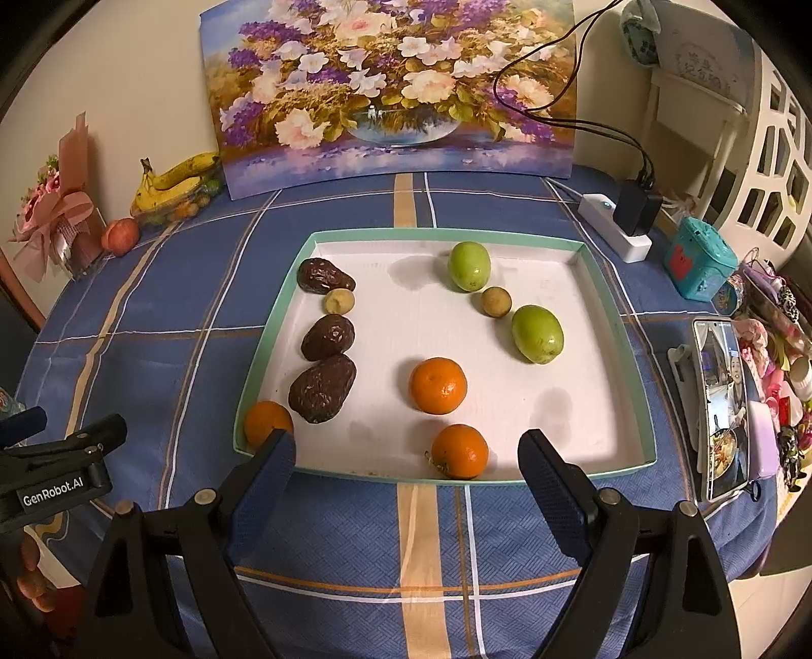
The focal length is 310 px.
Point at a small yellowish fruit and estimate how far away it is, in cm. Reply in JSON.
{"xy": [338, 301], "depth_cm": 25.6}
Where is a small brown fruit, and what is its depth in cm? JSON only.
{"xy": [496, 301], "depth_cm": 24.7}
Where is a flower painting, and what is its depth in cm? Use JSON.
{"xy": [391, 91], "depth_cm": 33.9}
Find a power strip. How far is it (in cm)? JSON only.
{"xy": [613, 229], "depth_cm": 30.9}
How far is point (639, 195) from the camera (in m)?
0.248
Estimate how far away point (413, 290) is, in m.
0.284
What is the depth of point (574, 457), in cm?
18.9
